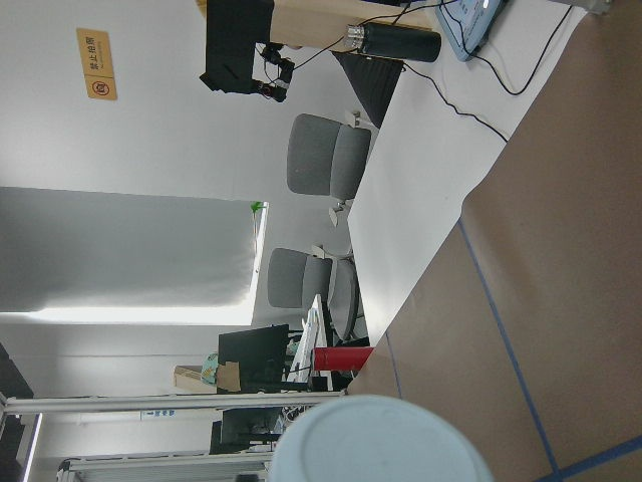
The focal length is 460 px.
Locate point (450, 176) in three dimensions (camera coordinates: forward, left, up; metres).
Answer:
(1.033, -0.286, 0.141)

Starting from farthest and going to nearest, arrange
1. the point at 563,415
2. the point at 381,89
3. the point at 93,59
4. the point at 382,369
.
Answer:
the point at 93,59 → the point at 381,89 → the point at 382,369 → the point at 563,415

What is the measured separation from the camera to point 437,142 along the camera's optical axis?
1.098 metres

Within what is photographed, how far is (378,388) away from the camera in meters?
1.125

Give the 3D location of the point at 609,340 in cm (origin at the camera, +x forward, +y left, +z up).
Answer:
(47.9, -29.8, -10.5)

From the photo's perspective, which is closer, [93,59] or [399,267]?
[399,267]

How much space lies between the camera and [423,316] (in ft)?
2.949

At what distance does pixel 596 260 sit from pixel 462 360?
1.048 feet

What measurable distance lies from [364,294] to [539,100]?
105.2 cm

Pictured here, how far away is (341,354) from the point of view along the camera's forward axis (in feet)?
4.209

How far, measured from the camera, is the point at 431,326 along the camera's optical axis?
34.05 inches

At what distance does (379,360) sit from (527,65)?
27.99 inches

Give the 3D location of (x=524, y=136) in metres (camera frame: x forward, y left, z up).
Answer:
(0.625, -0.272, 0.139)

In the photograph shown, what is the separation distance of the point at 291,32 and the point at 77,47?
1846 mm

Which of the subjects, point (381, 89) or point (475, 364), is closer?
point (475, 364)

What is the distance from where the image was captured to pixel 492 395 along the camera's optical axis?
0.674 metres

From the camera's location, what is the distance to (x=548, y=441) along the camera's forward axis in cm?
55.9

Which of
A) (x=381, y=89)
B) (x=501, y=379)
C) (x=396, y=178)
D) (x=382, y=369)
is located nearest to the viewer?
(x=501, y=379)

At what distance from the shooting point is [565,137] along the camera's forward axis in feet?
1.812

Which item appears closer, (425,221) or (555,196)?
(555,196)

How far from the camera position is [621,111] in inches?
18.69

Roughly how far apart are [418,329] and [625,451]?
48.0cm

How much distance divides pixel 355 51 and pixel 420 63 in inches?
7.24
